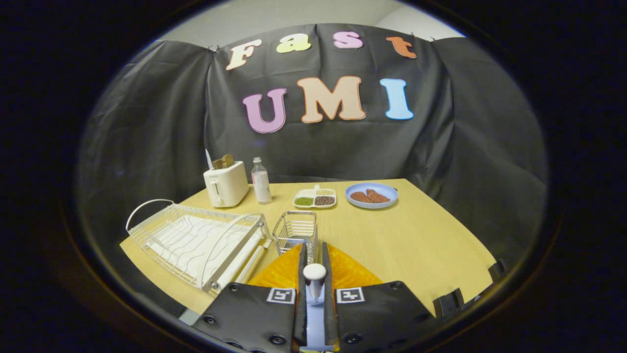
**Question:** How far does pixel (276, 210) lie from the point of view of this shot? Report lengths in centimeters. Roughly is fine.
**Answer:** About 56 centimeters.

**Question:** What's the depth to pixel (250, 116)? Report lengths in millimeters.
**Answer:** About 865 millimeters.

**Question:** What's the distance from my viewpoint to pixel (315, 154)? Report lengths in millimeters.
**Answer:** About 890 millimeters.

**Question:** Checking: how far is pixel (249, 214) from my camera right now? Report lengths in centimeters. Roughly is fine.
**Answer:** About 35 centimeters.

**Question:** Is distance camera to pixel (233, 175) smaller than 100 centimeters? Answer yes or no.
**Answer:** Yes.

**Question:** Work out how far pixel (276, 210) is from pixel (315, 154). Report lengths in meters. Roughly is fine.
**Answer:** About 0.46 meters.

